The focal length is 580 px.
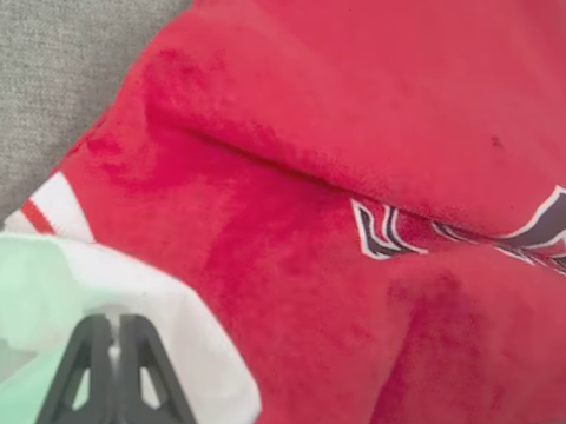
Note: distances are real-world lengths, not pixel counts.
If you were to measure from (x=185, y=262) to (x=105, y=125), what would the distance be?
1.62 inches

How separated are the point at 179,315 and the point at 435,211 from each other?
114mm

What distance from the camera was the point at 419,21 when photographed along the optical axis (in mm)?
233

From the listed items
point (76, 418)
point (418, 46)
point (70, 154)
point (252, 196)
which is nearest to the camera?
point (76, 418)

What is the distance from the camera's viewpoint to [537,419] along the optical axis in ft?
0.642

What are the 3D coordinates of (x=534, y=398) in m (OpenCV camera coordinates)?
(0.071, 0.055, 0.188)

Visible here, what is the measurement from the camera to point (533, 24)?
28.4 centimetres

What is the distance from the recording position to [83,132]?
146 mm

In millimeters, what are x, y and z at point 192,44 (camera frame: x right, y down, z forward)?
(-24, -44, 154)

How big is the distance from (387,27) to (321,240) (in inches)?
3.67

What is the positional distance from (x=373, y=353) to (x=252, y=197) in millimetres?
53

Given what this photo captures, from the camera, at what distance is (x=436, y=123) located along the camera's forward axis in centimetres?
20.8

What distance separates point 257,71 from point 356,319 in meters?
0.072

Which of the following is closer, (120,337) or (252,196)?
(120,337)

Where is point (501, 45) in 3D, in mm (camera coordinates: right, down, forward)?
(85, -67, 264)

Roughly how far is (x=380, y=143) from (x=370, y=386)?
0.245ft

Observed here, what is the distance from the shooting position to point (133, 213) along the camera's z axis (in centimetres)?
14.4

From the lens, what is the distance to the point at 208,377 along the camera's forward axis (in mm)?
104

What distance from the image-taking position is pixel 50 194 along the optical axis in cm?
12.5

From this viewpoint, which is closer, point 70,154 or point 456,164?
point 70,154

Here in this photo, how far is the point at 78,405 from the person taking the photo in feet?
0.237

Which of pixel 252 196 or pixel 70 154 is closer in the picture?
pixel 70 154

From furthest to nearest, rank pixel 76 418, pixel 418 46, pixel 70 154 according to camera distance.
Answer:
1. pixel 418 46
2. pixel 70 154
3. pixel 76 418
